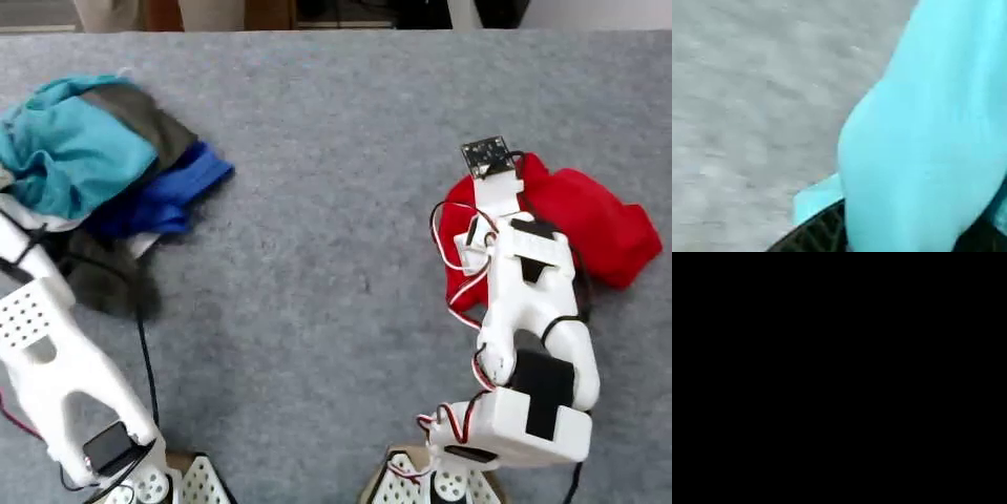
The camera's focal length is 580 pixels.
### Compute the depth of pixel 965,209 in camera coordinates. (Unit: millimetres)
105

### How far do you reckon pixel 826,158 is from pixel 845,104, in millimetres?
20

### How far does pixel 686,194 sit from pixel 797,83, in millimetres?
54

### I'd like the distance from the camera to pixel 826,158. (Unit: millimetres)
203

